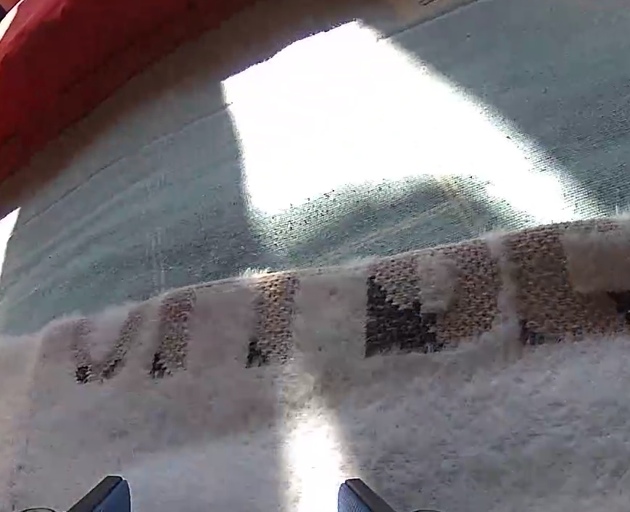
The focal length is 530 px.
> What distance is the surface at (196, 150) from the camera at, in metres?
~0.368 metres
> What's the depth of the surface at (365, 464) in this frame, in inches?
~6.8 inches
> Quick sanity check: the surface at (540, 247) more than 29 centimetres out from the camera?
nope
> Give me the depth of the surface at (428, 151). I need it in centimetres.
~26.7 centimetres
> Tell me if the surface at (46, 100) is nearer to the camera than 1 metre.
yep
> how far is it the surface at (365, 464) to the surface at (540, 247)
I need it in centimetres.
~10.5 centimetres
